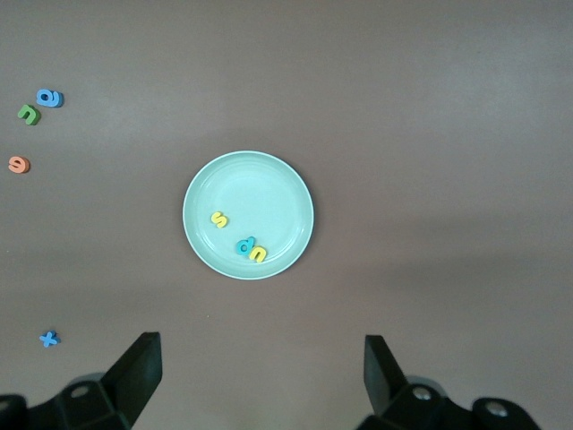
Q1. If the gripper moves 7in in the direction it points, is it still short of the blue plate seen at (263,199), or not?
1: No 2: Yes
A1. 2

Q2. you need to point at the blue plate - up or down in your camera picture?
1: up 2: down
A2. 1

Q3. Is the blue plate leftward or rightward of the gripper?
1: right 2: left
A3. 2

